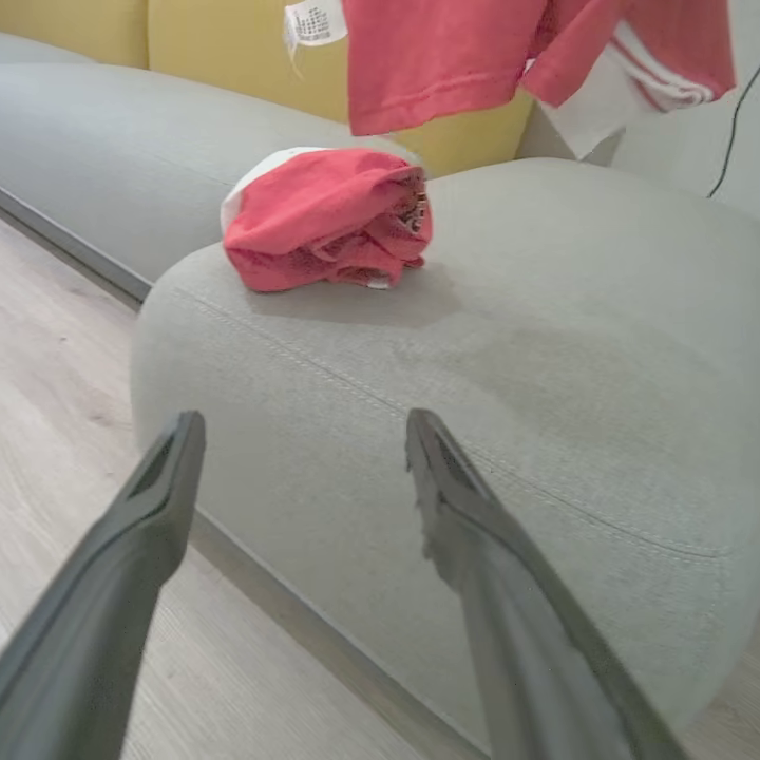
Prompt: narrower than 20 cm, the red clothing at pixel column 327, row 215?
Response: Yes.

Prompt: Let me know the depth of the grey-green seat at pixel column 575, row 349. Roughly is fine. Answer in a sentence.
Response: From where the picture was taken, the grey-green seat at pixel column 575, row 349 is about 41 cm away.

Prompt: I'm wondering how far the red clothing at pixel column 327, row 215 is from the grey-green seat at pixel column 575, row 349. Roughly is fine. Answer in a sentence.
Response: Measured in 3D, the distance from the grey-green seat at pixel column 575, row 349 to the red clothing at pixel column 327, row 215 is 22 cm.

Prompt: Work out how long the red clothing at pixel column 327, row 215 is. Roughly is fine. Answer in a sentence.
Response: From one end to the other, the red clothing at pixel column 327, row 215 is roughly 18 cm.

